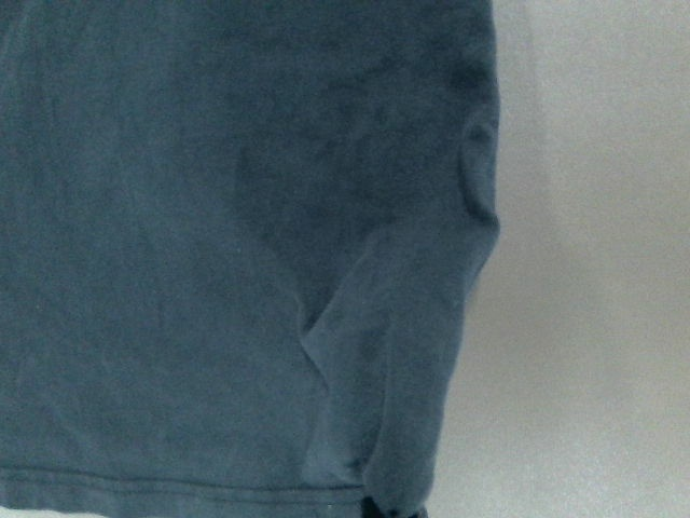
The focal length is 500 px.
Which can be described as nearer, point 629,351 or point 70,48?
point 629,351

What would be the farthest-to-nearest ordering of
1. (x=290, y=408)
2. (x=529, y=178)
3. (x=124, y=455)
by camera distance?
(x=124, y=455) > (x=290, y=408) > (x=529, y=178)

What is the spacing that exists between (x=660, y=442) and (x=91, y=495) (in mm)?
256

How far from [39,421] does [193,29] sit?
199 millimetres

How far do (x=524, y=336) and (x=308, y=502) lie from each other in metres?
0.117

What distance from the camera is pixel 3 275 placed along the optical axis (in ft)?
0.786

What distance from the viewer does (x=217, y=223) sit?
0.208 meters

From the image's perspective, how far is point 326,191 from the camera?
0.654ft

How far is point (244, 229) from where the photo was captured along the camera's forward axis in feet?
0.675

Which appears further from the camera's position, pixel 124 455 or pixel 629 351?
pixel 124 455

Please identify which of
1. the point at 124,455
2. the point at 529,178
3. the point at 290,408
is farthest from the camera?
the point at 124,455

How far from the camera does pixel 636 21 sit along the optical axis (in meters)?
0.174

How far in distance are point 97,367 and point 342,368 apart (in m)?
0.129

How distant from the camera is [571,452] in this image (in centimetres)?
19.8

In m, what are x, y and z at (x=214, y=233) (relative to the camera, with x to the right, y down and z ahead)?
(-0.056, -0.010, 0.210)

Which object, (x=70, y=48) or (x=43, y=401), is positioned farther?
(x=43, y=401)

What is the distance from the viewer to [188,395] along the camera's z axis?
22.6 cm

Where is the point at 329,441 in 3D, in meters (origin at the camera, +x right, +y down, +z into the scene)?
(-0.006, 0.066, 0.179)

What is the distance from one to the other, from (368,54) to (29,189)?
16.8 centimetres

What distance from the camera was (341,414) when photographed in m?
0.175

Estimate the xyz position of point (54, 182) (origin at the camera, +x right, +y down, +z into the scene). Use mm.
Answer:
(-134, -34, 229)

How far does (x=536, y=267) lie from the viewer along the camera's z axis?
0.192m

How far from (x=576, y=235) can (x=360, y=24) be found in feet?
0.374
